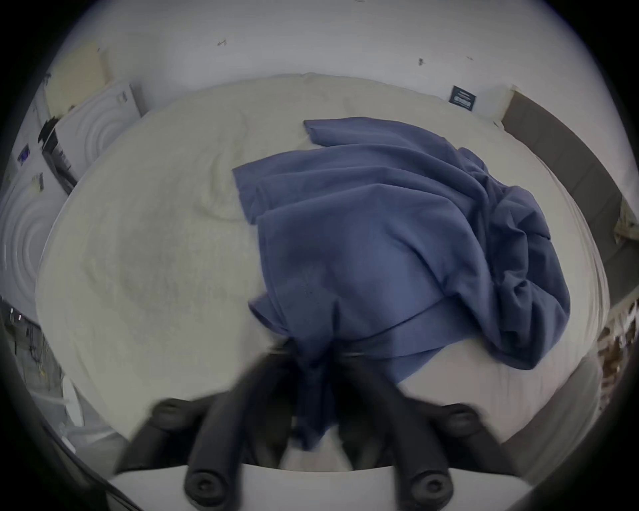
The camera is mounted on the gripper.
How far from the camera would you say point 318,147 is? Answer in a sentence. From the viewpoint of this photo, point 318,147 is 20.6 cm away.
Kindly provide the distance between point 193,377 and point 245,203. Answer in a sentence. distance from point 193,377 to point 245,203 is roughly 14.6 cm
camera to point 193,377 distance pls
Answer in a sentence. Point 193,377 is at a depth of 9.4 cm.
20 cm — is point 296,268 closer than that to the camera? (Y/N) Y
